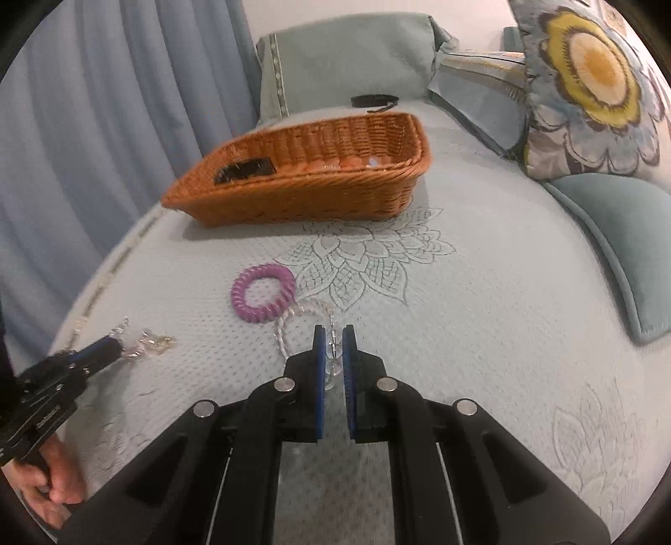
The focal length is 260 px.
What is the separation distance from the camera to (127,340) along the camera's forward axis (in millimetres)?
185

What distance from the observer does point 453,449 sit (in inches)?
2.24

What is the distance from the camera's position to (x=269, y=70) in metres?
0.866

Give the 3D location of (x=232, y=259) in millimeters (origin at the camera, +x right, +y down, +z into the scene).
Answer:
(-97, -12, 234)

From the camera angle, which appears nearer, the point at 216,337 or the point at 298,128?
the point at 216,337

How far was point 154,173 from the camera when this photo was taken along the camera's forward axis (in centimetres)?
56.3

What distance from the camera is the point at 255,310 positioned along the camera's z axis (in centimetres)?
17.7

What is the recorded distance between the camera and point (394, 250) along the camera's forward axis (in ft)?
0.669

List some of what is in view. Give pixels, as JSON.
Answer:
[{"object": "springy clear coil bracelet", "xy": [302, 319]}]

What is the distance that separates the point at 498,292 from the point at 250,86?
4.297ft

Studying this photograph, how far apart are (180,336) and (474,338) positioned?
21.4cm

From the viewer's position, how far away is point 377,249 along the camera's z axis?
0.208 m

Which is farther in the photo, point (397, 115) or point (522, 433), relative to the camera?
point (397, 115)

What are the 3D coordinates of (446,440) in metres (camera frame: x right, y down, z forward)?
(0.035, 0.053, 0.063)

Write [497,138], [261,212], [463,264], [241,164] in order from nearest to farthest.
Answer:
[463,264] < [261,212] < [241,164] < [497,138]

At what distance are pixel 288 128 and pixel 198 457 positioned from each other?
0.381 m

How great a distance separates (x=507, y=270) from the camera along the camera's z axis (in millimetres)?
172

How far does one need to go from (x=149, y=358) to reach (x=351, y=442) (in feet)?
0.569
